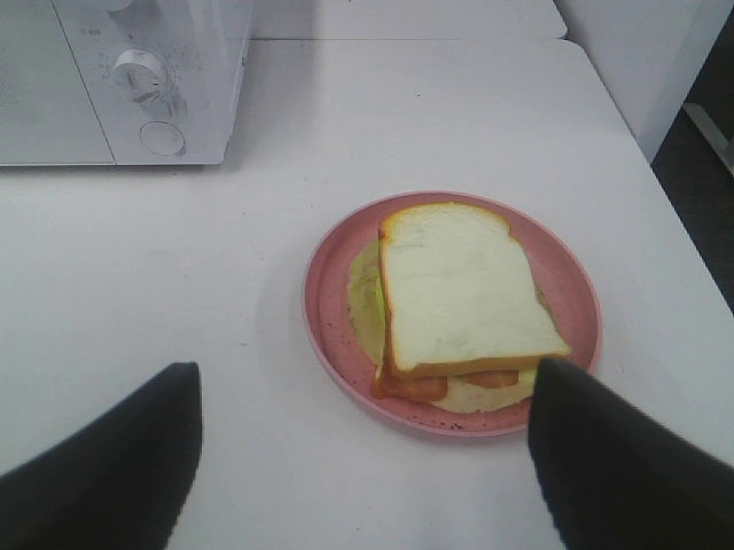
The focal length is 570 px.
1. Is pixel (x=478, y=340) further away from the camera than the pink plate at (x=333, y=311)? True or false?
false
2. Is pixel (x=169, y=38) further away from the camera than pixel (x=37, y=220)? True or false?
false
3. Is pixel (x=546, y=17) further away from the camera than pixel (x=447, y=376)? True or false?
true
4. Is pixel (x=220, y=229) further away from the camera than pixel (x=508, y=31)? True or false?
false
